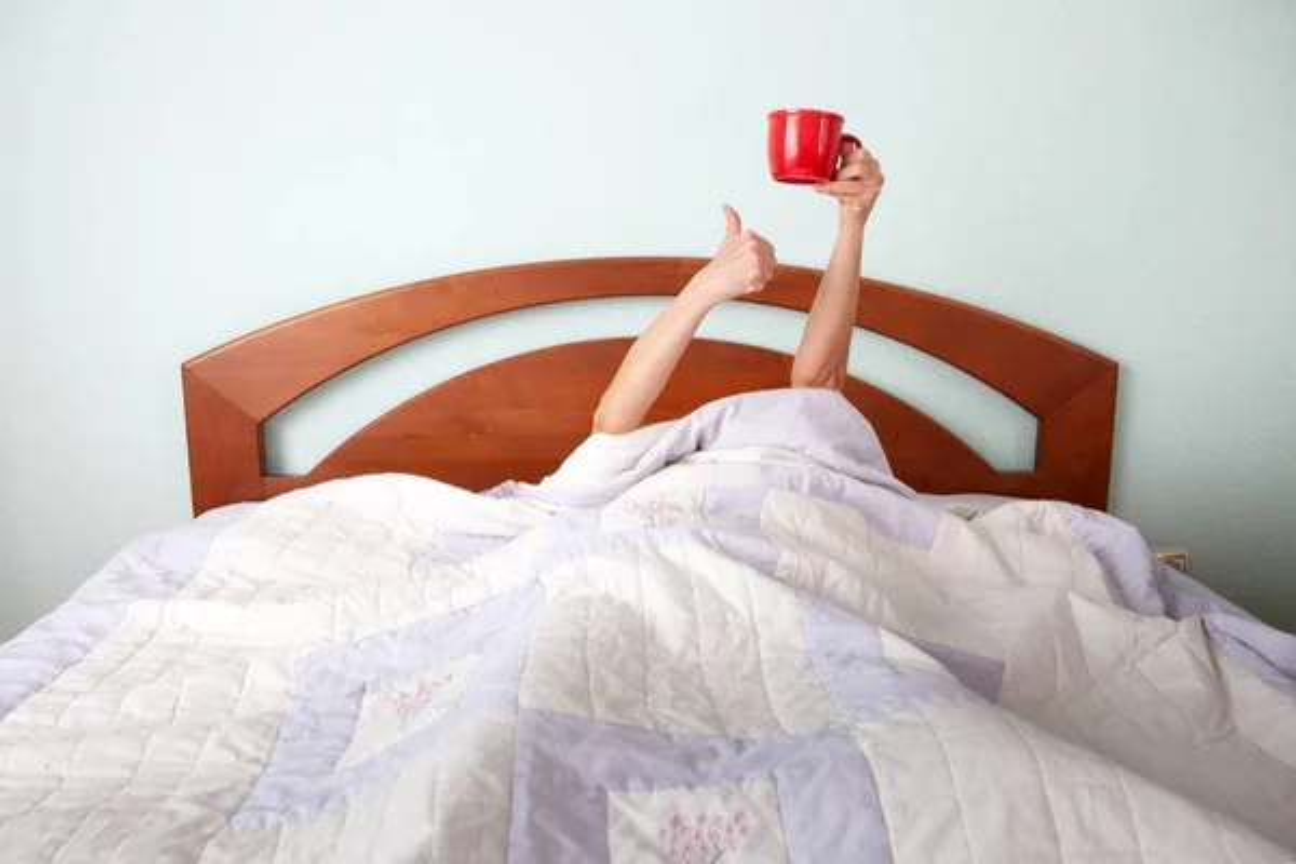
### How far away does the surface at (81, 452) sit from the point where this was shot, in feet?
roughly 7.9 feet

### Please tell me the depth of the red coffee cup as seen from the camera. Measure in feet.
roughly 6.3 feet

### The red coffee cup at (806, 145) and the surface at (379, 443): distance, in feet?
roughly 2.8 feet

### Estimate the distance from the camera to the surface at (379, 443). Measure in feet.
roughly 7.8 feet

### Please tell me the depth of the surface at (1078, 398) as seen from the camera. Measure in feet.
roughly 7.8 feet

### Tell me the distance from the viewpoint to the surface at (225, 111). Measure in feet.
roughly 7.7 feet

